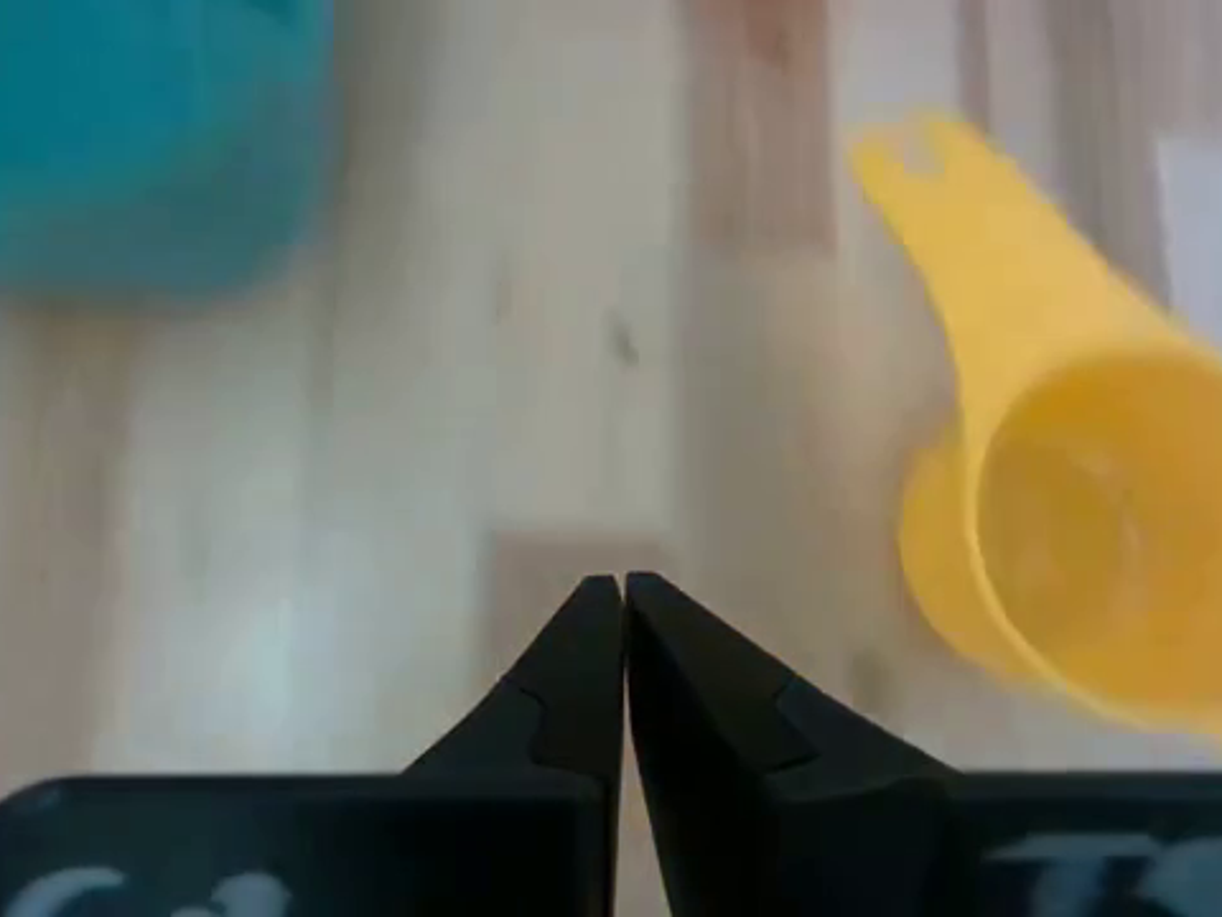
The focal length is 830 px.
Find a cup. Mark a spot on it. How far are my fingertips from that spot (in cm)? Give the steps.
Where the fingertips would meet: at (621, 612), depth ≈ 11.0 cm
Cup: at (1111, 574), depth ≈ 19.6 cm
Forward = object depth - fingertip depth = 19.6 - 11.0 = 8.6 cm
Right of the fingertips ≈ 12.6 cm
Down from the fingertips ≈ 0.6 cm
Total distance = sqrt(forward^2 + right^2 + down^2) = sqrt(8.6^2 + 12.6^2 + 0.6^2) = 15.3 cm
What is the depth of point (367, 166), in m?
0.213
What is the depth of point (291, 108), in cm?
17.9
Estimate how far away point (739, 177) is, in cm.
21.4
